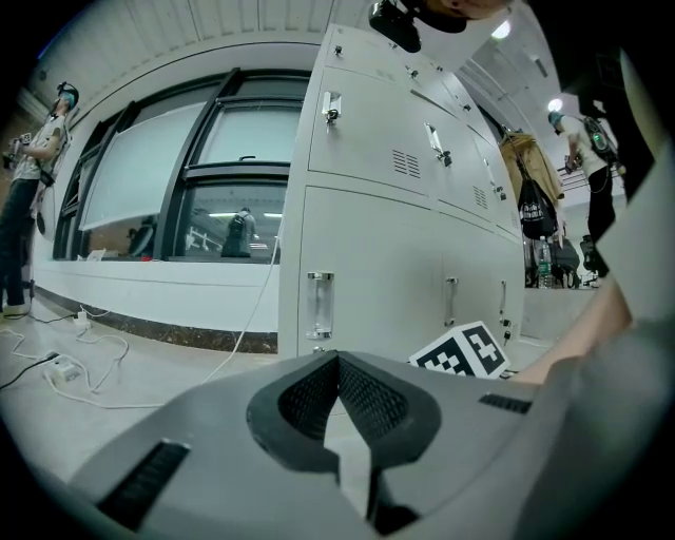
[request] How much further from the camera does the point at (x=258, y=292) appear to be than the point at (x=445, y=295) in cm? Reply in plain English.
[reply] 30.3 cm more distance.
[request] What distance separates the locker bank @ (x=389, y=242) from the camera in cm? Reply in plain English.
[reply] 28.1 cm or so.
[request] Looking at this photo, what's the depth of the point at (x=282, y=253) in cm? Reply in plain English.
[reply] Roughly 23.9 cm from the viewpoint.
[request] Estimate depth: the point at (x=303, y=266). Answer in cm. Reply in plain English.
[reply] Looks like 24.6 cm.
[request] Is the point at (x=232, y=343) located more distant from the camera compared to the point at (x=340, y=242)? Return a boolean.
[reply] true
[request] What's the range from the camera to the point at (x=238, y=334) in cm? Reply in plain English.
[reply] That's 57.2 cm.
